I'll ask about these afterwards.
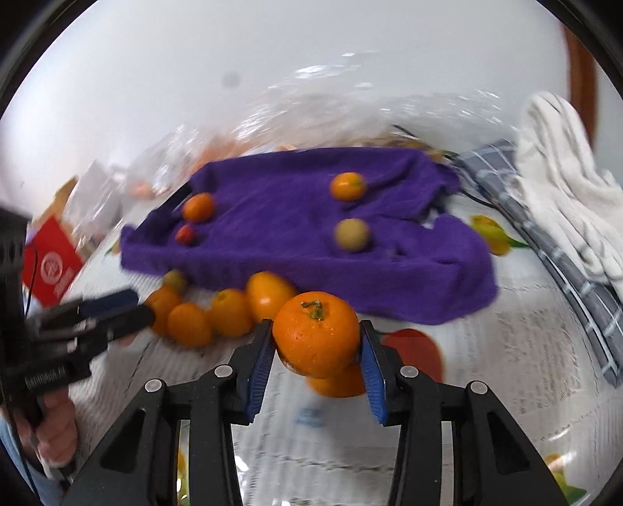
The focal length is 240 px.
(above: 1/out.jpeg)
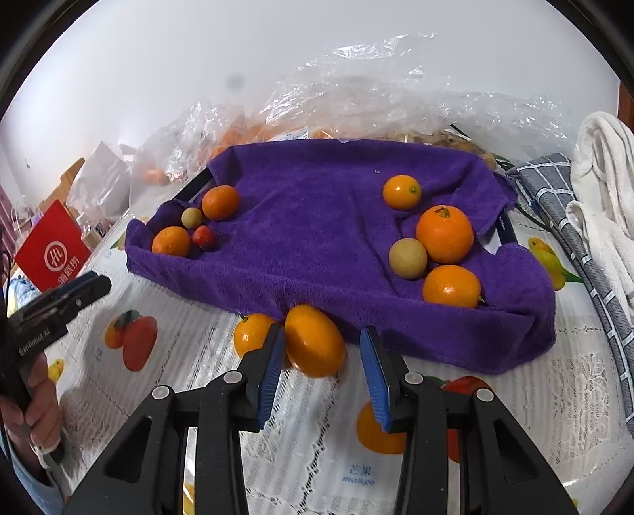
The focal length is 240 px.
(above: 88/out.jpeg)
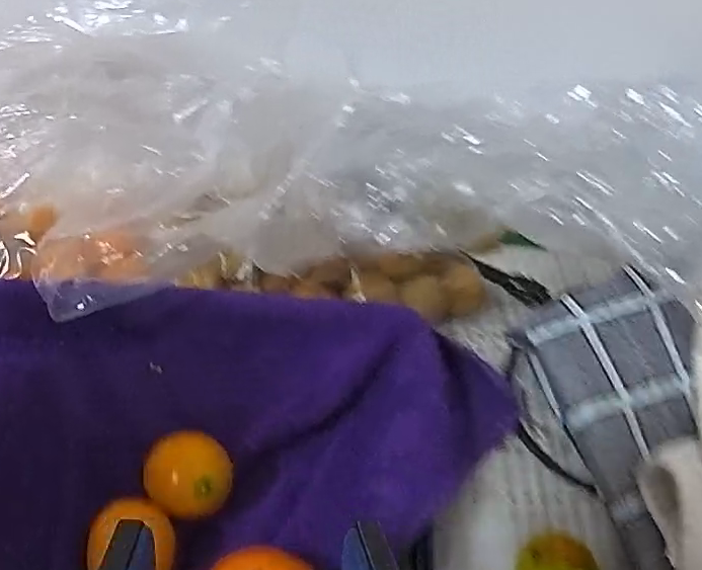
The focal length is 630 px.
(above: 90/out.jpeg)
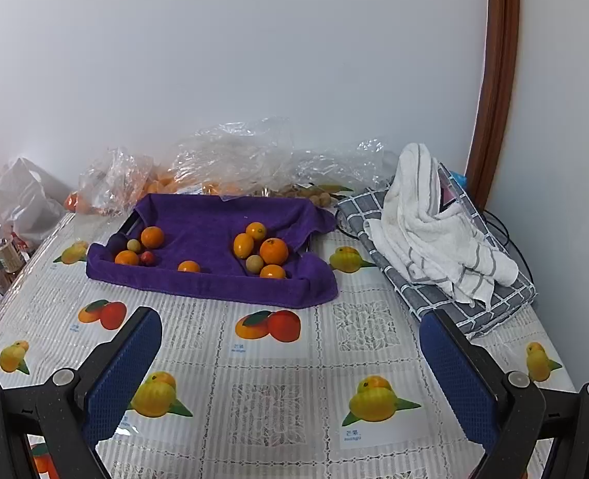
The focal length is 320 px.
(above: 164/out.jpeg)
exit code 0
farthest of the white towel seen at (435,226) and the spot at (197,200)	the spot at (197,200)
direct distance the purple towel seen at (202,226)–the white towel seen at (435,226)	38.8cm
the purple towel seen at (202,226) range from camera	55.7cm
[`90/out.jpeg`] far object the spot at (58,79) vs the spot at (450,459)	the spot at (58,79)
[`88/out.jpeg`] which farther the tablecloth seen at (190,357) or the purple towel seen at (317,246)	the purple towel
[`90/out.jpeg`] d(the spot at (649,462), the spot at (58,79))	32.6cm
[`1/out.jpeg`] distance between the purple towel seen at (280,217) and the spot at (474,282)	18.9cm
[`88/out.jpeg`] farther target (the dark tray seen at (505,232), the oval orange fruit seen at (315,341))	the dark tray
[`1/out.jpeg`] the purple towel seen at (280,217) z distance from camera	24.3cm
